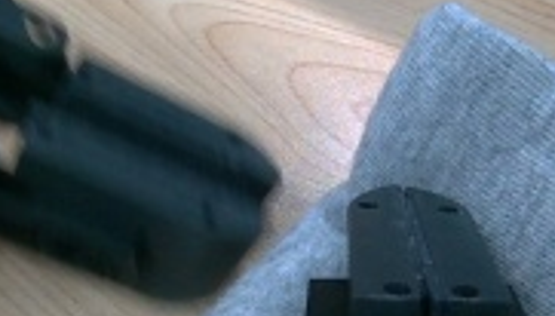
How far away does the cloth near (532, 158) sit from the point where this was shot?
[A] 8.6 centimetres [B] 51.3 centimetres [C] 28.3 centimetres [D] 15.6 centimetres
A
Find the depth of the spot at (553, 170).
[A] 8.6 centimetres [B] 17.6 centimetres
A
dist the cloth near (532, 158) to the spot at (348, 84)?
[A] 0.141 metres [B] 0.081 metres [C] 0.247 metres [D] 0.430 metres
B
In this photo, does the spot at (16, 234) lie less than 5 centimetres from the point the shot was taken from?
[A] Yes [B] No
B
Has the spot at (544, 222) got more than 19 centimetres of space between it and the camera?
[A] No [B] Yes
A
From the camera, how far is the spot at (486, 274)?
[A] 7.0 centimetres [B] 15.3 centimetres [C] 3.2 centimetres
A
